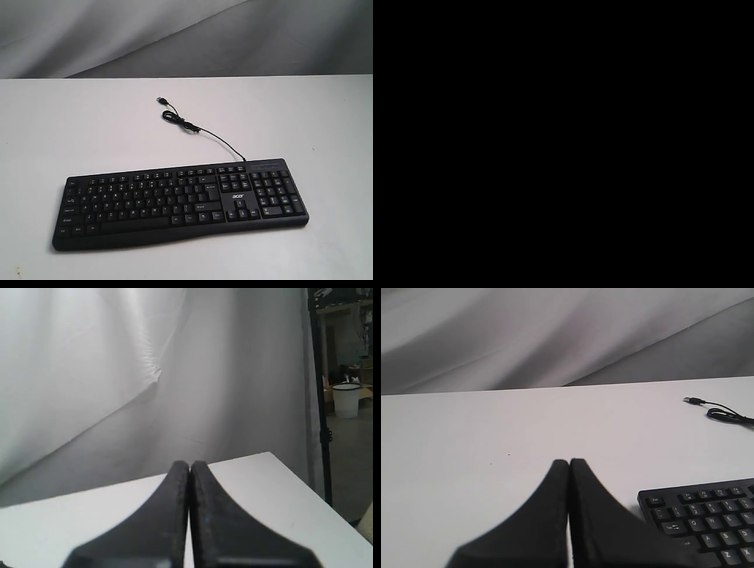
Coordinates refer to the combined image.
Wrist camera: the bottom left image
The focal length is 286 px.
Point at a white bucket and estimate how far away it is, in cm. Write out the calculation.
Position in the image: (347, 400)
Edge pixels: (347, 383), (347, 418)
Size in pixels = 418 - 383 = 35 px
Physical size ≈ 31.6 cm
Depth = focal length × physical size / size in pixels = 286 × 31.6 / 35 = 258.2 cm
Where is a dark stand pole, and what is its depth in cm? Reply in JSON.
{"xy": [319, 394], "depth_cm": 91.9}
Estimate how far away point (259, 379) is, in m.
0.89
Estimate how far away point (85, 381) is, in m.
0.82
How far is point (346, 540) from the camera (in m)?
0.41
